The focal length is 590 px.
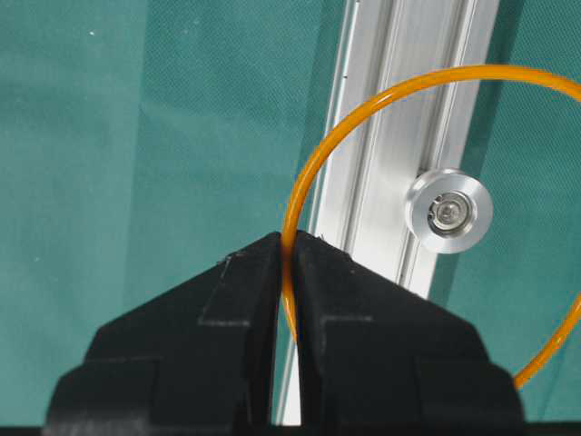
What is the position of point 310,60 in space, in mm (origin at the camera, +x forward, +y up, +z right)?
(272, 77, 11)

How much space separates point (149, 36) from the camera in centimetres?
26.4

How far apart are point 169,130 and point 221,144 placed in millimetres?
26

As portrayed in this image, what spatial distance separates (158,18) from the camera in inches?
10.31

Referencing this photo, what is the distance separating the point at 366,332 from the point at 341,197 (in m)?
0.19

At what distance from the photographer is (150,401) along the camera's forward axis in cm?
6.8

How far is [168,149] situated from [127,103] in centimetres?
2.8

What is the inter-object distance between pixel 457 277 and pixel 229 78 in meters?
0.16

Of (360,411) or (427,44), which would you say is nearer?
(360,411)

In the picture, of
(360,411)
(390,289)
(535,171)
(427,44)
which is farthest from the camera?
(535,171)

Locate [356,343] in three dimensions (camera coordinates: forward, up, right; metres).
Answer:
(0.079, -0.016, 0.009)

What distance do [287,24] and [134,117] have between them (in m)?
0.08

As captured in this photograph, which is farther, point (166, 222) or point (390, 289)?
point (166, 222)

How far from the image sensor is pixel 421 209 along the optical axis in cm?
22.4

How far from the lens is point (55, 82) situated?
0.884 feet

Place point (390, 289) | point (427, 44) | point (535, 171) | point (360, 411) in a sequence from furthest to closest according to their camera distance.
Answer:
point (535, 171), point (427, 44), point (390, 289), point (360, 411)

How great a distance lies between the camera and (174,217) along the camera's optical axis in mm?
297

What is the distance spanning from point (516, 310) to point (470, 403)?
11.02 inches

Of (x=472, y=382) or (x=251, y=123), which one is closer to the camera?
(x=472, y=382)

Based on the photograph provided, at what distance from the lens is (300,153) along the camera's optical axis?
287mm

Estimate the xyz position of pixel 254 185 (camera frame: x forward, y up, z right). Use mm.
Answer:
(292, 20, -16)

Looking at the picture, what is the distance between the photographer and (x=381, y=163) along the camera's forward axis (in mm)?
261

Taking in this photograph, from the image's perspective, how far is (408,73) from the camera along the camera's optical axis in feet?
0.81
